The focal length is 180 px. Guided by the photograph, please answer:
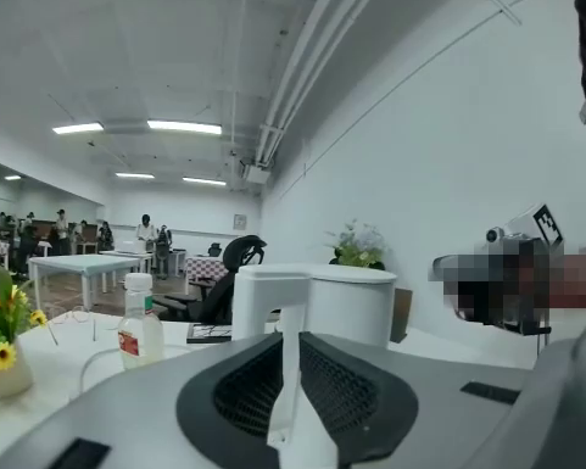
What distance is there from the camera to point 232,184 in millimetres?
5529

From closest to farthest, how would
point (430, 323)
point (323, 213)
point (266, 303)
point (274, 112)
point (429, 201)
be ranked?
point (266, 303) < point (430, 323) < point (429, 201) < point (323, 213) < point (274, 112)

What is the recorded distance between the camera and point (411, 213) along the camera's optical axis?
0.908m

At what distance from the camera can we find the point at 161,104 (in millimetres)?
2692

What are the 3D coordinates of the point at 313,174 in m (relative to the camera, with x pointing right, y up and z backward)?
(0.257, 0.745, -2.232)

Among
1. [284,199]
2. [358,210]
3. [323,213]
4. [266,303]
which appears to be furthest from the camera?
[284,199]

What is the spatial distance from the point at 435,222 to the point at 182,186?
20.204 ft

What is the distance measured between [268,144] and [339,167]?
2067mm

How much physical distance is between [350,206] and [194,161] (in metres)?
5.186

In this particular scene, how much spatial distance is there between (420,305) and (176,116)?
4765 mm

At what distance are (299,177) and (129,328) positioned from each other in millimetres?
2792

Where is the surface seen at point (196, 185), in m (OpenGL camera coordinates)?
(-2.970, 1.530, -5.256)

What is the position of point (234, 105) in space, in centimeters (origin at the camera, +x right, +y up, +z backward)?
(-83.5, 186.6, -229.6)

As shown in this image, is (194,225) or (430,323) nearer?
(430,323)

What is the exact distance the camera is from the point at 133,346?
0.186 meters

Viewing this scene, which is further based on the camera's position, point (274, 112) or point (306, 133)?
point (306, 133)

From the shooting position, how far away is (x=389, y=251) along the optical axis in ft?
3.397

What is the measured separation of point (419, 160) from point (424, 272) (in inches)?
23.67

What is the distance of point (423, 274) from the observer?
0.794 m

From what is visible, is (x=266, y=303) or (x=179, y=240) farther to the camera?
(x=179, y=240)

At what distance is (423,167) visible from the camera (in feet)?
2.748

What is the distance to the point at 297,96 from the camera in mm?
1908

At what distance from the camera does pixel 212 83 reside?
7.951 ft
